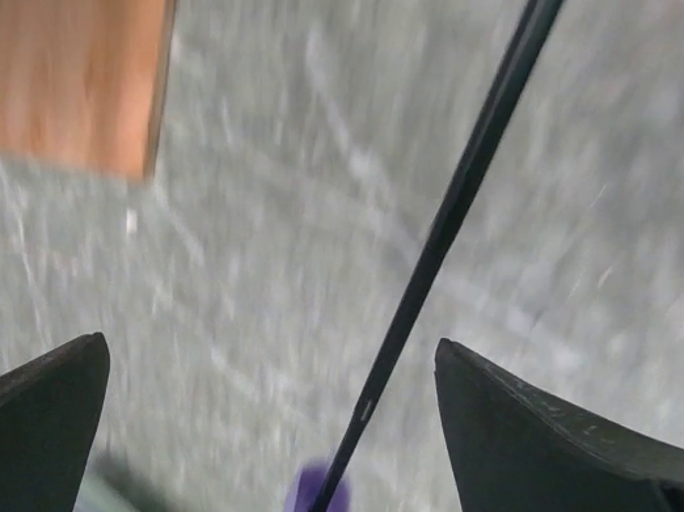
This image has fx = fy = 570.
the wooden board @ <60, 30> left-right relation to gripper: left
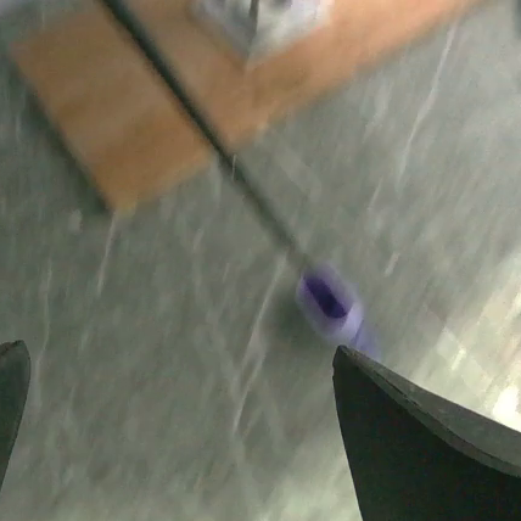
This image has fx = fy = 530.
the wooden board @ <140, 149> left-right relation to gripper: left
